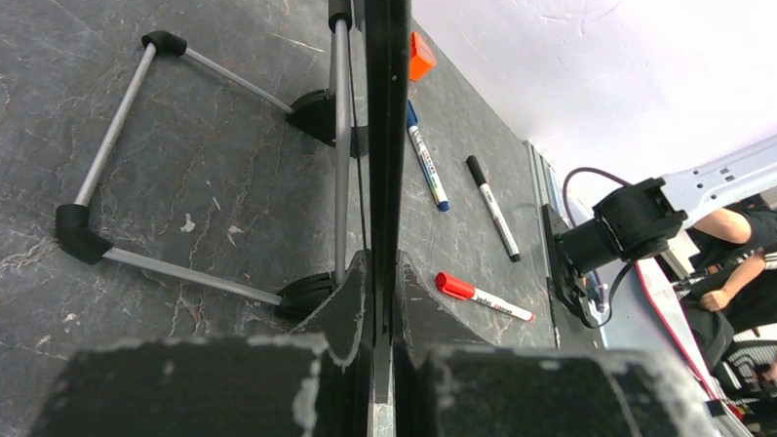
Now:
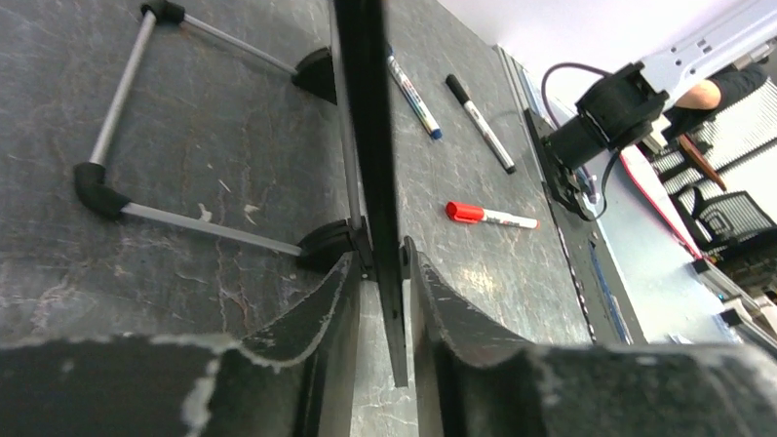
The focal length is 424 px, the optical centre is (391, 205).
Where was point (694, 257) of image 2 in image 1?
[710, 396]
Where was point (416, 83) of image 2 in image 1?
[435, 156]
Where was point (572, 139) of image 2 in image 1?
[585, 241]
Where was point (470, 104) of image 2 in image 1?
[486, 187]
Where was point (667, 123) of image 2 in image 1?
[695, 250]
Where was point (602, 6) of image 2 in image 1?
[634, 123]
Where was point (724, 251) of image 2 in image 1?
[754, 403]
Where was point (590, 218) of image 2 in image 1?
[593, 325]
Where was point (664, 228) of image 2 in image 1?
[677, 355]
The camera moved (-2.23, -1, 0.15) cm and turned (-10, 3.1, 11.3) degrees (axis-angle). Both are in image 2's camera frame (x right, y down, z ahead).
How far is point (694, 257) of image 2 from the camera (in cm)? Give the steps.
Match in image 1: (710, 396)
Lens distortion: small
Without the rotation = (710, 396) rotated by (10, -3.1, -11.3) degrees = (683, 251)
Parallax in x = 683 - 694 = -11 px
Pixels from centre = 683 - 391 = 292 px
Depth = (focal length * move right - pixels from centre * move ahead) / parallax = (424 * (-2.23) - 292 * 0.15) / (-11) = (-945.52 - 43.8) / (-11) = -989.32 / (-11) = 89.9 cm
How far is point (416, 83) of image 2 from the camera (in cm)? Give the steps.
Match in image 1: (435, 156)
Lens distortion: small
Without the rotation = (435, 156) rotated by (10, -3.1, -11.3) degrees = (395, 74)
Parallax in x = 395 - 416 = -21 px
Pixels from centre = 395 - 391 = 4 px
Depth = (focal length * move right - pixels from centre * move ahead) / parallax = (424 * (-2.23) - 4 * 0.15) / (-21) = (-945.52 - 0.6) / (-21) = -946.12 / (-21) = 45.1 cm
